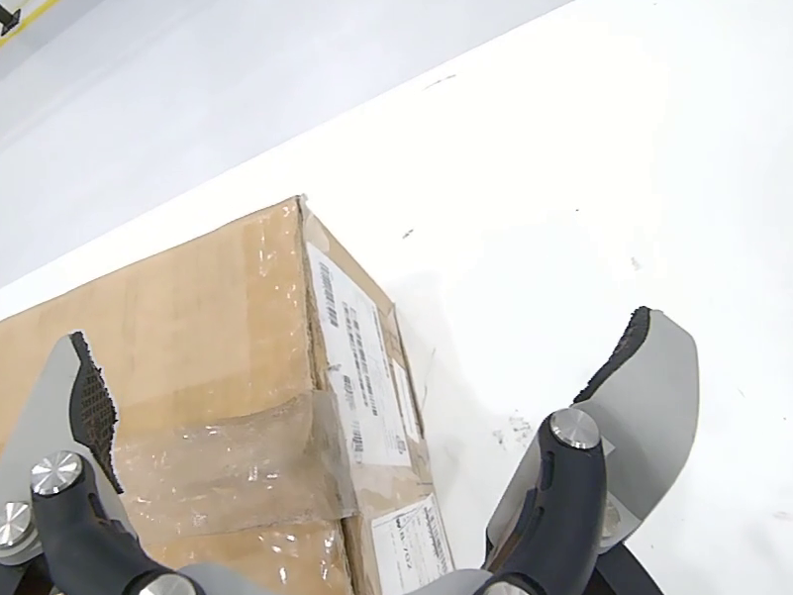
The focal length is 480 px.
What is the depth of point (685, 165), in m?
0.312
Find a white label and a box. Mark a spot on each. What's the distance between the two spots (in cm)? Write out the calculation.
White label: at (348, 314), depth ~ 23.9 cm
Box: at (269, 447), depth ~ 18.0 cm
Difference in the image plane ~ 5.5 cm
Depth difference = 23.9 - 18.0 = 5.9 cm
Total distance = sqrt(difference in the image plane**2 + depth difference**2) = sqrt(5.5**2 + 5.9**2) = 8.1 cm
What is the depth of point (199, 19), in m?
1.780
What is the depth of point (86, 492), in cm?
8.2
